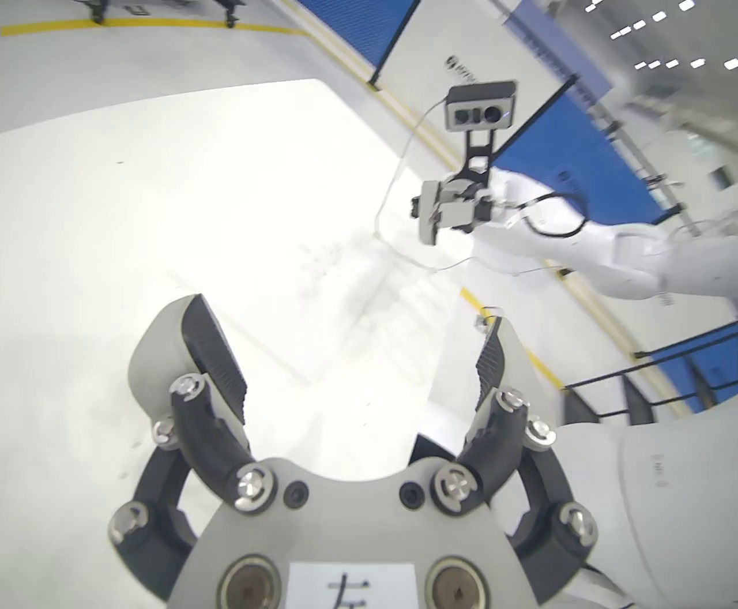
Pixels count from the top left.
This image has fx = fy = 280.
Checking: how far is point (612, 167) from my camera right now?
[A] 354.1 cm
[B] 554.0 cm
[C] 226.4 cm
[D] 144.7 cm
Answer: C
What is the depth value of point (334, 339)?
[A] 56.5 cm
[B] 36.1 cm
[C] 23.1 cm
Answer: B
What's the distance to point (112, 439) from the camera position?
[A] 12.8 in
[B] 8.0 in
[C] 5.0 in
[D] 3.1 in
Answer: B
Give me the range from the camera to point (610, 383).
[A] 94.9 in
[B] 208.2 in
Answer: A
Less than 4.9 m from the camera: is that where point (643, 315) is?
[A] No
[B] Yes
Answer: B
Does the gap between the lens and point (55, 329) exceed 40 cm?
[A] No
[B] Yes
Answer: A
